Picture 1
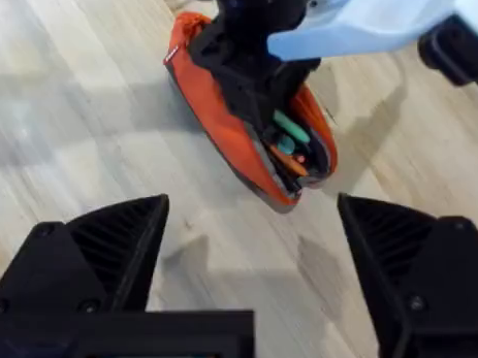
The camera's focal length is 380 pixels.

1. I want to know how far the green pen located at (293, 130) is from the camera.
14.6 inches
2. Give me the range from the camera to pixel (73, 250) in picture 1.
5.2 inches
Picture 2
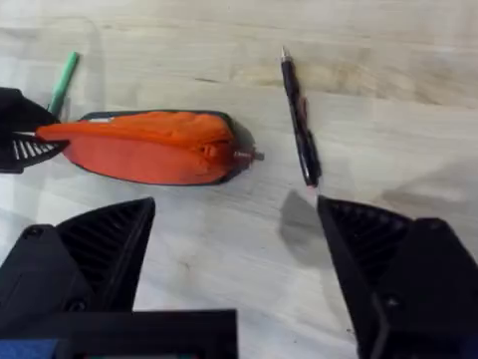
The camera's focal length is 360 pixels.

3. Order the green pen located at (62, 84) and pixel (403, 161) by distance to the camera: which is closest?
pixel (403, 161)
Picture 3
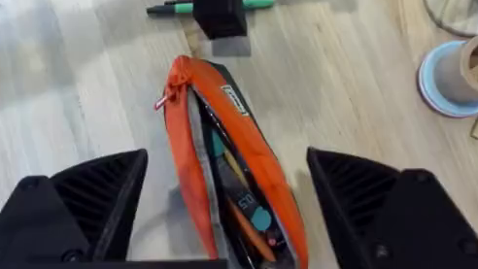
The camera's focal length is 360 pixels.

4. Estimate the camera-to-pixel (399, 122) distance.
15.4 inches
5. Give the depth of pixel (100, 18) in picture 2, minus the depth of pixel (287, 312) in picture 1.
2.9 inches
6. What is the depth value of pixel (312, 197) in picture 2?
14.2 inches
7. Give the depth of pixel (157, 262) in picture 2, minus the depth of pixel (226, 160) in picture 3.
3.1 inches
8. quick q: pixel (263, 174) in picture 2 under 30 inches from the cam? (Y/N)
Y
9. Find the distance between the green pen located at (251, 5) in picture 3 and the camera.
15.7 inches
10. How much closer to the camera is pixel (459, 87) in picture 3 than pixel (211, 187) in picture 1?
3.0 inches
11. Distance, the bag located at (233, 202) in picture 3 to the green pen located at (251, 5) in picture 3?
8.6 inches
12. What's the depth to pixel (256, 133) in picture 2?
15.2 inches
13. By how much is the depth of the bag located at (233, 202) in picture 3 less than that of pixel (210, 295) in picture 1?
2.4 inches
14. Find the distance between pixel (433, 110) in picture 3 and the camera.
15.4 inches
